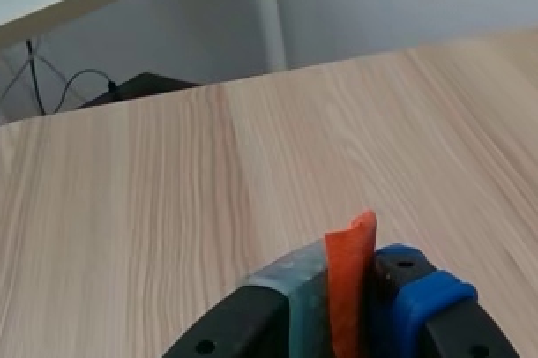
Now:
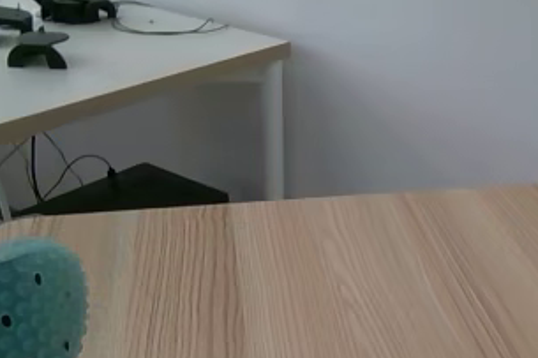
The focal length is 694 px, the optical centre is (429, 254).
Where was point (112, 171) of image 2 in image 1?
[112, 85]
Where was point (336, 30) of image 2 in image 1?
out of view
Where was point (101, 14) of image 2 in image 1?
out of view
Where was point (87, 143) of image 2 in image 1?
[84, 60]
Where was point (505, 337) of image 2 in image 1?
[526, 178]
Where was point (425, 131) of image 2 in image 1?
out of view
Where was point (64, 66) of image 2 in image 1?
out of view
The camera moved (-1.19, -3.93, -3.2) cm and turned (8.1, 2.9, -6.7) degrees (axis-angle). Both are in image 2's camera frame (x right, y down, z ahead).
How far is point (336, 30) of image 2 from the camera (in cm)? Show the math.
In image 1: out of view, so can't triangulate
Depth ≈ 103.8 cm
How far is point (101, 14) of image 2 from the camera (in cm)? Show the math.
In image 1: out of view, so can't triangulate
Depth ≈ 108.4 cm
